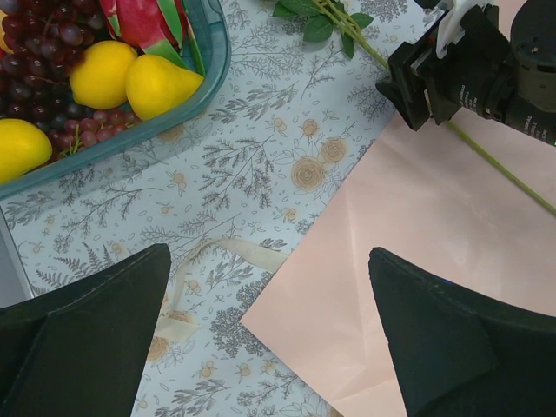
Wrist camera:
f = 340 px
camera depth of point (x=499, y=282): 38.2cm
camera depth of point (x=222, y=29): 33.5cm
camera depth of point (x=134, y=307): 11.3cm
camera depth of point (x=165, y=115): 33.7cm
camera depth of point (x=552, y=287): 37.7cm
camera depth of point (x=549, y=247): 37.9cm
